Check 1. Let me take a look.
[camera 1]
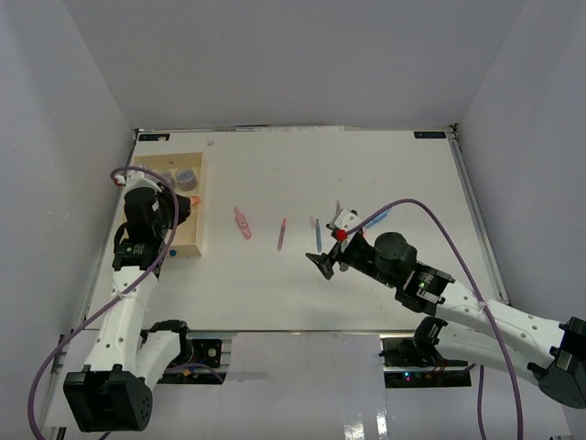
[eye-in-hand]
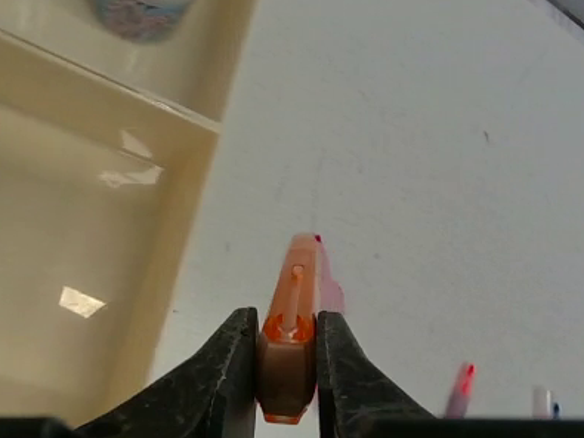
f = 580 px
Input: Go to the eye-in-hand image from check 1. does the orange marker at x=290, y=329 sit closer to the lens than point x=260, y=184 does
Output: yep
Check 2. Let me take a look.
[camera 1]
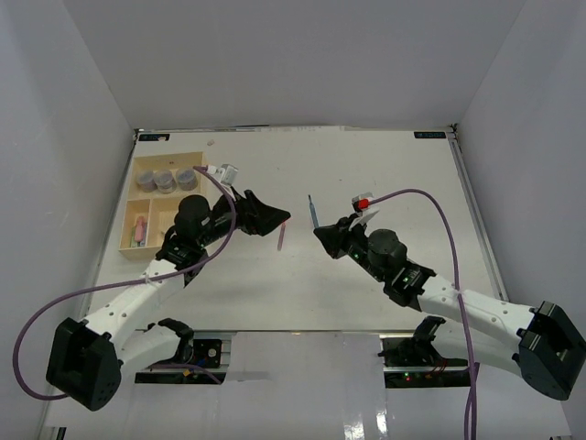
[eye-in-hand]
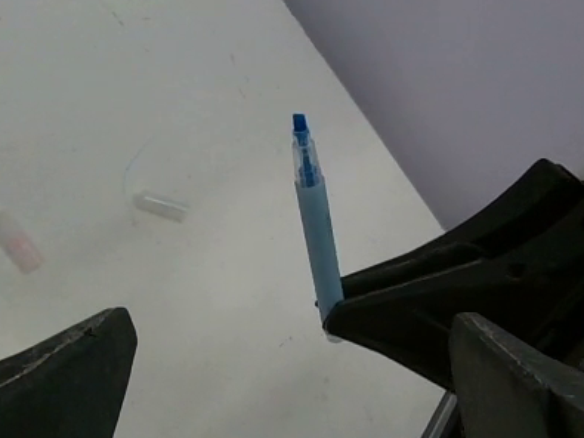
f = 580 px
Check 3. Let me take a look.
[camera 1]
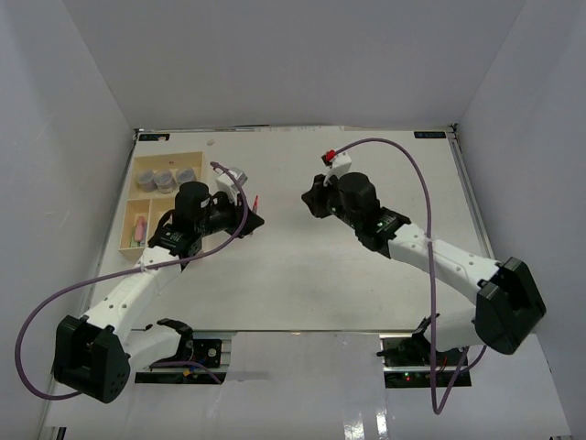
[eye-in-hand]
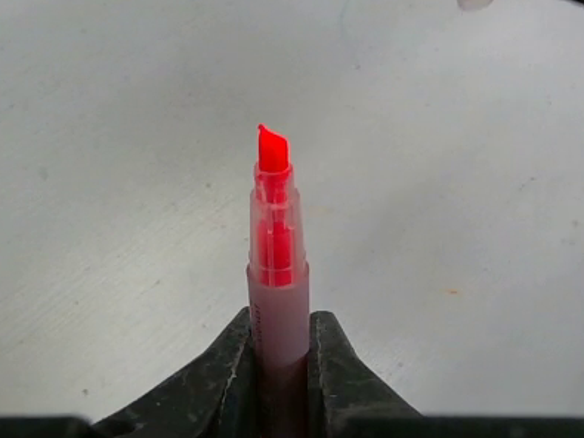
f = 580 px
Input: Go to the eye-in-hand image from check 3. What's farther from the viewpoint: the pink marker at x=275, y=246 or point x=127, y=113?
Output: point x=127, y=113
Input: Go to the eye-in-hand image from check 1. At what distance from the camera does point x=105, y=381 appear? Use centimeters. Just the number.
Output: 31.0
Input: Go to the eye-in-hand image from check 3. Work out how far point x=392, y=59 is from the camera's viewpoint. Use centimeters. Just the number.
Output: 42.0
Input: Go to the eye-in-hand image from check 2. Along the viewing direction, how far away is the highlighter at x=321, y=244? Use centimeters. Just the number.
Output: 22.3
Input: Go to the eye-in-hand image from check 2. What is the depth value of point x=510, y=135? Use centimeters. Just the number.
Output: 71.3
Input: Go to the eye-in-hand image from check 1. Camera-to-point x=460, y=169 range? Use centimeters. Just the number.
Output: 47.1
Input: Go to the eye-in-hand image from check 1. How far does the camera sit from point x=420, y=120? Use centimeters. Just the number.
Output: 46.2
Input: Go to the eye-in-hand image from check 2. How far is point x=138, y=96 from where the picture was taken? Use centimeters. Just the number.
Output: 49.6
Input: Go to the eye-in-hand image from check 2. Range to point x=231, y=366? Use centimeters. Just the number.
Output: 42.6
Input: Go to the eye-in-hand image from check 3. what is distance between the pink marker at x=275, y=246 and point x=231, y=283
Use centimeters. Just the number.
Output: 24.2
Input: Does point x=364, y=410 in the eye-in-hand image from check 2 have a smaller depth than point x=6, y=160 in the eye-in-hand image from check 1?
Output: nope
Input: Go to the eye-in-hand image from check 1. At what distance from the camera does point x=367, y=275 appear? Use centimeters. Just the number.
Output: 40.5
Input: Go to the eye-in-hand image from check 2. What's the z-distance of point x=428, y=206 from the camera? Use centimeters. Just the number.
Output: 74.1
